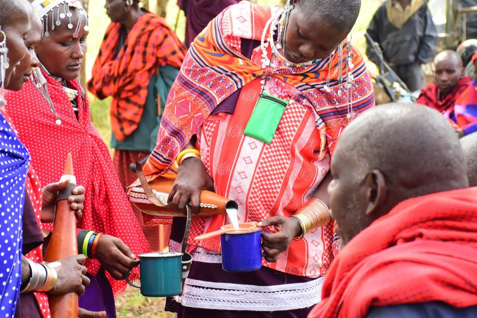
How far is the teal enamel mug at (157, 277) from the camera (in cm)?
272.7
